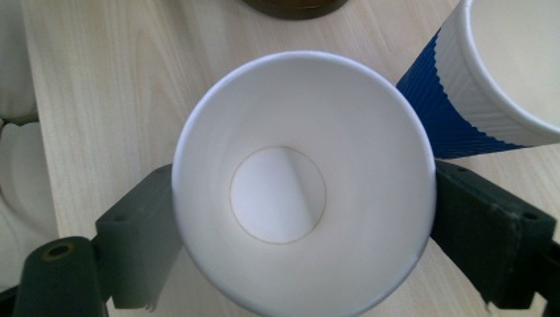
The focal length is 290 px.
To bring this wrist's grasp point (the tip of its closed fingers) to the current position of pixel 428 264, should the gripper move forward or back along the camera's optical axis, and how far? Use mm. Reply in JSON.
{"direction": "forward", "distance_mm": 59}

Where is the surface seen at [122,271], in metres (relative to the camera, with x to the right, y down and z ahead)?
(-0.035, 0.026, 0.064)

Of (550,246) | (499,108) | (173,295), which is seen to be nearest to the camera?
(550,246)

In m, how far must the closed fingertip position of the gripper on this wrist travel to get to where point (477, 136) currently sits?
0.077

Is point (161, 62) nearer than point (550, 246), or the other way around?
point (550, 246)

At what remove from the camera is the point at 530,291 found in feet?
0.209

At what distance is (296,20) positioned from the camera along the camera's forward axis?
7.90 inches

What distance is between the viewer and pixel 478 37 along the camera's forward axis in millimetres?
101

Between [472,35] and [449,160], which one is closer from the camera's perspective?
[472,35]

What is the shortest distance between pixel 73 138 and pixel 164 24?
94 millimetres

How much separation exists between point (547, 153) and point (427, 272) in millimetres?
119

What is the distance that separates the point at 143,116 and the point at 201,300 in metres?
0.114

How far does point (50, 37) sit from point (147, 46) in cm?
6.2

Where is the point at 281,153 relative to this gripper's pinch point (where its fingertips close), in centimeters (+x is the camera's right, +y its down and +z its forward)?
(-0.7, -0.9, 4.8)

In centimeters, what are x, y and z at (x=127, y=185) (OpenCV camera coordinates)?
(-9.0, 1.6, 16.9)

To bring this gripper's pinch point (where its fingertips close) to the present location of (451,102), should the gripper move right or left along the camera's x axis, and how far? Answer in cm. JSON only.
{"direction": "right", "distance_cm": 6.2}

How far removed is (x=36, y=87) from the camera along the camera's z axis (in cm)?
17.7

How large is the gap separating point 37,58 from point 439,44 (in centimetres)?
23.0

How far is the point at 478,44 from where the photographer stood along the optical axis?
10.0 centimetres

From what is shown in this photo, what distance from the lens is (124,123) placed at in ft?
0.580

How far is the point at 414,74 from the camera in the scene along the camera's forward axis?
0.145 meters

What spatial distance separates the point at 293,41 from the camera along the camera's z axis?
7.76 inches

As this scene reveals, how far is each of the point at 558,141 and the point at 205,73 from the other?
0.177 m

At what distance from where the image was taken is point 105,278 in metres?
0.064

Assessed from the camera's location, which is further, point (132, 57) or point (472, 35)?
point (132, 57)

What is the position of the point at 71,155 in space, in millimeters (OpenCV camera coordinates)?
(-124, -2, 170)

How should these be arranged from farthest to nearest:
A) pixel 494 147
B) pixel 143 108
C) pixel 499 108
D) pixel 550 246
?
pixel 143 108 → pixel 494 147 → pixel 499 108 → pixel 550 246
